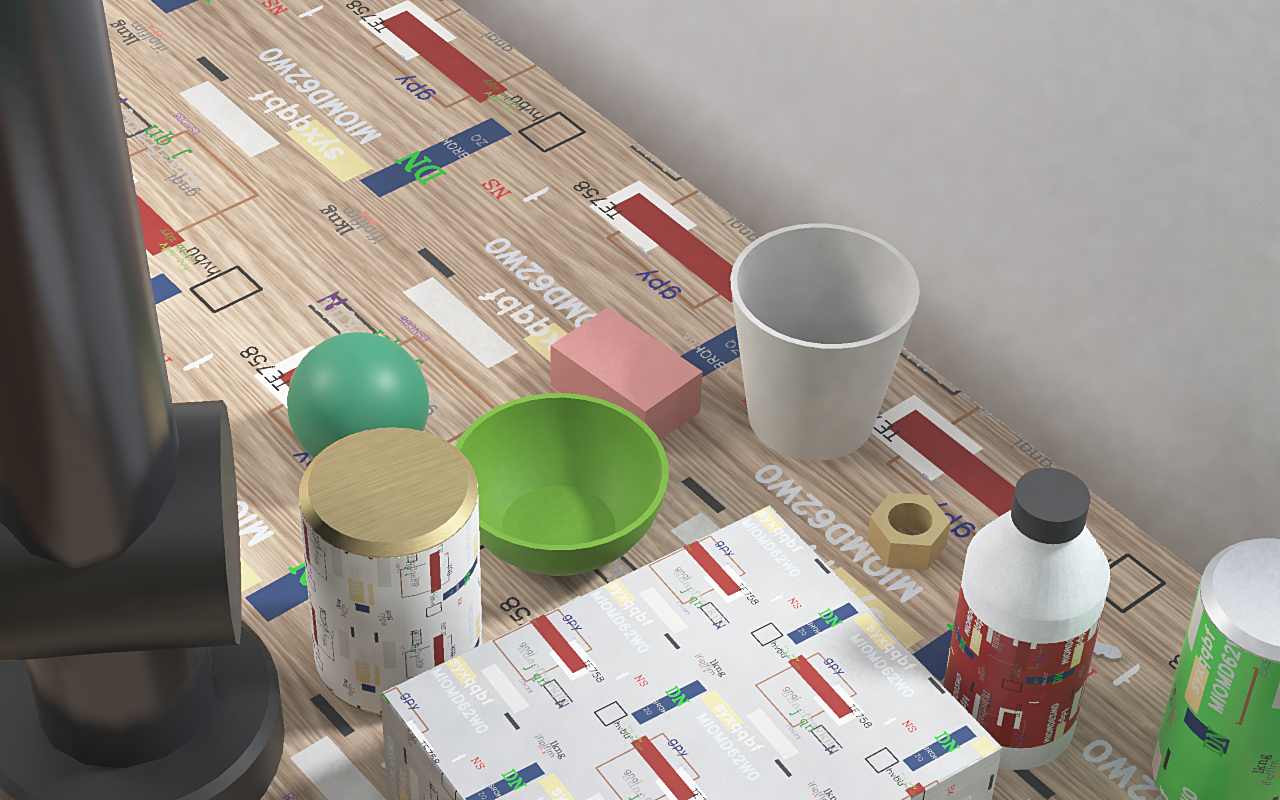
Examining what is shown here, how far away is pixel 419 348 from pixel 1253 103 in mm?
422

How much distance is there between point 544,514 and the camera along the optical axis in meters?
1.16

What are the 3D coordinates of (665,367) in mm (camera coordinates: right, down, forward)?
(12, -16, 1202)

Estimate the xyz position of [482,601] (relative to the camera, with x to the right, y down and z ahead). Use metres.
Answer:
(-0.071, 0.091, 1.127)

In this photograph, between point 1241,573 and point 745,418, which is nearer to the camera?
point 1241,573

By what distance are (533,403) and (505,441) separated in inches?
0.88

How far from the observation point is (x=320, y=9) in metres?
1.45

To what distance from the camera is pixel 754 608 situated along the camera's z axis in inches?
41.18

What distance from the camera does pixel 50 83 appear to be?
736 millimetres

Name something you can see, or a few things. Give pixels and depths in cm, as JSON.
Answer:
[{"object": "bottle", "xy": [1029, 619], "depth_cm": 99.9}, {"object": "ball", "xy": [355, 390], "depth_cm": 113.7}]

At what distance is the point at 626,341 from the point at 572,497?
0.297 feet

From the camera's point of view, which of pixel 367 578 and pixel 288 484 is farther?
pixel 288 484

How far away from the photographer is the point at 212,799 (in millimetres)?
1007

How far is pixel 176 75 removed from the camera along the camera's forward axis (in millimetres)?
1404

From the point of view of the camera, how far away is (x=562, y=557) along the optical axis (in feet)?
3.60

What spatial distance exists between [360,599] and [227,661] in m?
0.07

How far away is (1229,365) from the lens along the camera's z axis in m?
1.25

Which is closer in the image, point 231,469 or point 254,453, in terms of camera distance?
point 231,469
